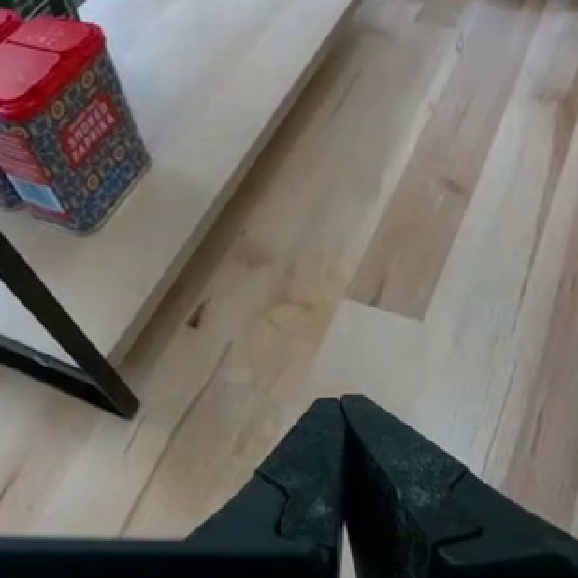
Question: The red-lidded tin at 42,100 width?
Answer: roughly 6.9 centimeters

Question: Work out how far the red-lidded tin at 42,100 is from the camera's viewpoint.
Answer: roughly 25.9 centimeters

